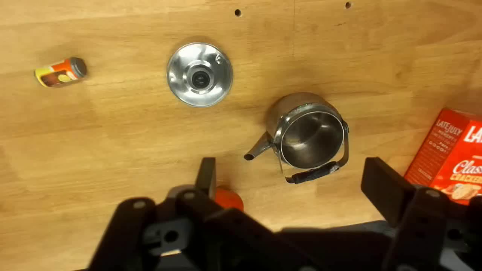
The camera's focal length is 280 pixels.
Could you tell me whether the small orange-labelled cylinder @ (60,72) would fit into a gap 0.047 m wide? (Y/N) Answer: Y.
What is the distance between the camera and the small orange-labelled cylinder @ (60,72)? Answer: 35.6 cm.
